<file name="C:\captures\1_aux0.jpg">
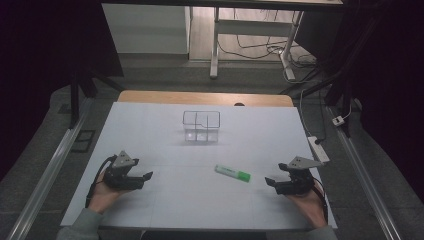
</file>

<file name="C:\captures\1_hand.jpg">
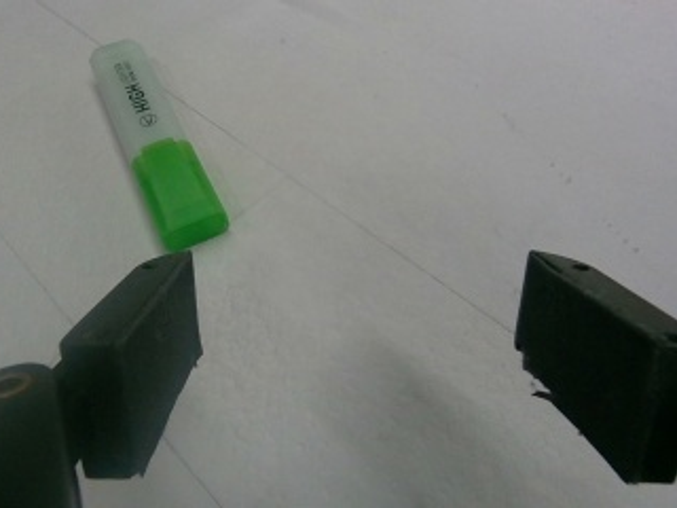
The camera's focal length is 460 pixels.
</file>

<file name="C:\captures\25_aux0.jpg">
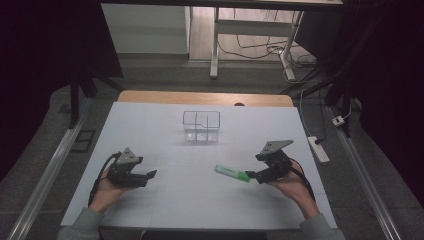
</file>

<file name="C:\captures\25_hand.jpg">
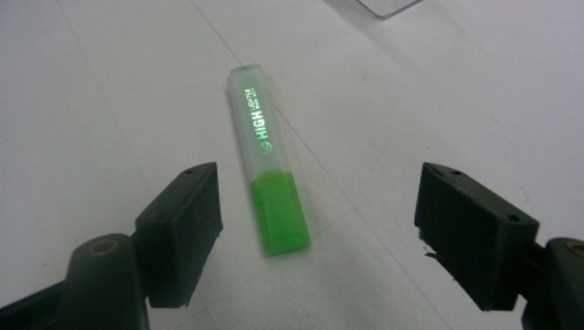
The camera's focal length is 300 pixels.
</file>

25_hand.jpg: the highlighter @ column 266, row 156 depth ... 164 mm
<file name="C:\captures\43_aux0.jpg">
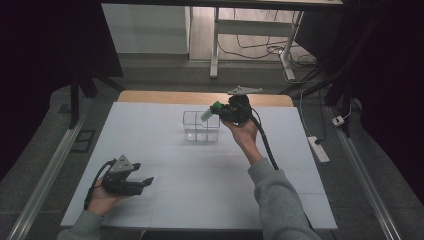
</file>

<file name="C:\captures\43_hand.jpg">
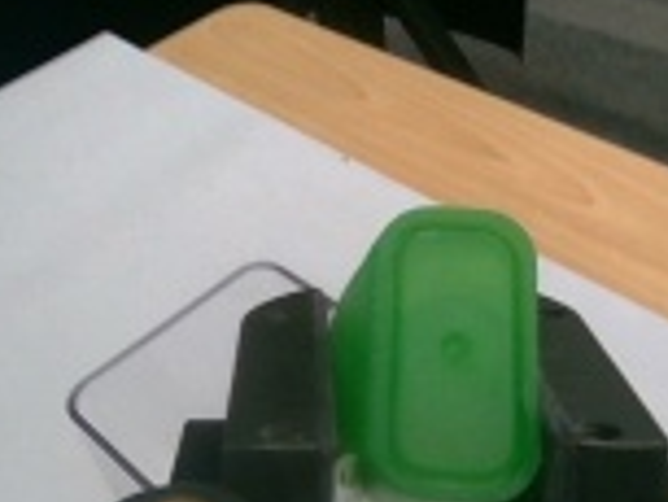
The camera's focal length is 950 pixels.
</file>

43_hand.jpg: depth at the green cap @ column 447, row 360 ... 85 mm
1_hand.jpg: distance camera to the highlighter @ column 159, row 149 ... 169 mm
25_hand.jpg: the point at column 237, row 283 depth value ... 151 mm
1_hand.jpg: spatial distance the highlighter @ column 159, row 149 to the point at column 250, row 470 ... 116 mm
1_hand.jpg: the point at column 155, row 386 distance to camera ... 74 mm
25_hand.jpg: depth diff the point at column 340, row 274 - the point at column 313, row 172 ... -23 mm
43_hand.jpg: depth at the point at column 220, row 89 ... 534 mm
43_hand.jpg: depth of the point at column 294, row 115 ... 506 mm
